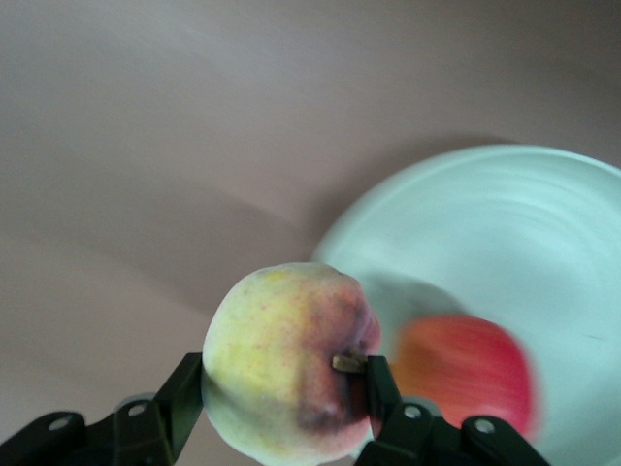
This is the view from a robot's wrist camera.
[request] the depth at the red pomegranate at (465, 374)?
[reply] Roughly 207 millimeters.
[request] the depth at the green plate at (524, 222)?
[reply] Roughly 222 millimeters.
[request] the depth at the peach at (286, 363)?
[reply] Roughly 125 millimeters.
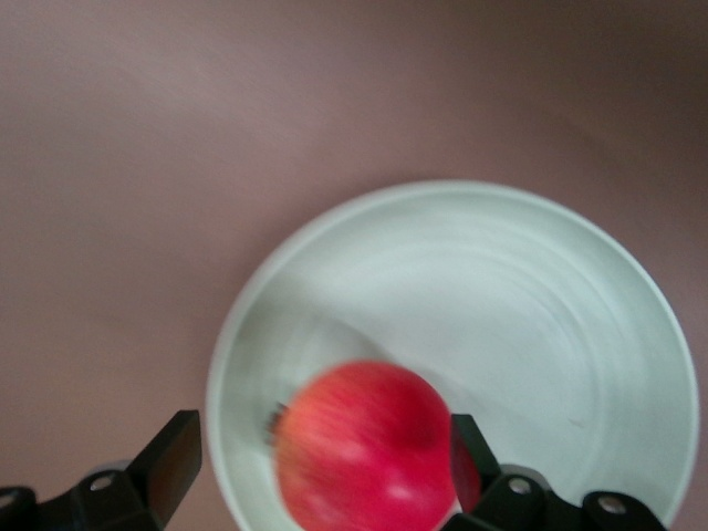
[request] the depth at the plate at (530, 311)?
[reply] Roughly 215 millimeters.
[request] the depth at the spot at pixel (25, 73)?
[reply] Roughly 214 millimeters.
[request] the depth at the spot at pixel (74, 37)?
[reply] Roughly 211 millimeters.
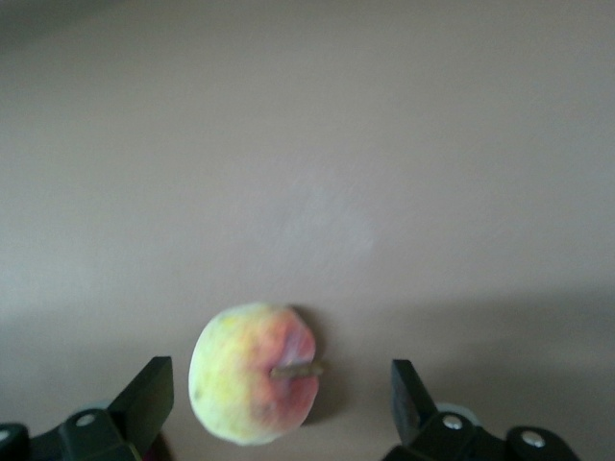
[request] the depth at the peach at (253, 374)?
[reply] Roughly 193 millimeters.
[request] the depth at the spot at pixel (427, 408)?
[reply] Roughly 114 millimeters.
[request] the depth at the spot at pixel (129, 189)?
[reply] Roughly 312 millimeters.
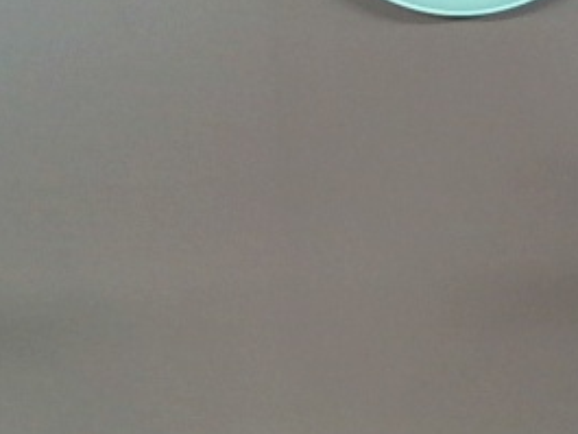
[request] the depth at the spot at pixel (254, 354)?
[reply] Roughly 626 millimeters.
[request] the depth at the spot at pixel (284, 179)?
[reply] Roughly 588 millimeters.
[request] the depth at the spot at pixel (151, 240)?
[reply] Roughly 609 millimeters.
